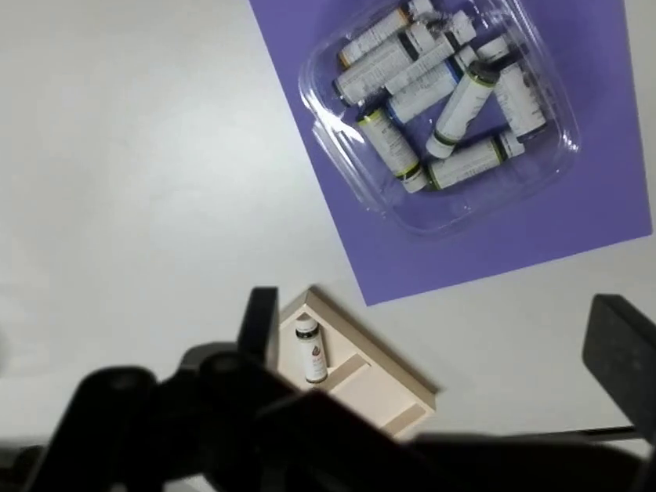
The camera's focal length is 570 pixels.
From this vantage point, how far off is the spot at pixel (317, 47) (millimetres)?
Approx. 454 mm.
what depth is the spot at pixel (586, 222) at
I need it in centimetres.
Approx. 49.9 cm.
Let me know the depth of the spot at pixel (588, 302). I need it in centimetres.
Approx. 53.8 cm.
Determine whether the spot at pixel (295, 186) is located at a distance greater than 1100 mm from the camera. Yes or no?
No.
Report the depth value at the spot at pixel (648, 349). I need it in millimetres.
Approx. 130 mm.
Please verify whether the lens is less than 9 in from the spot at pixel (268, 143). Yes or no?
No.
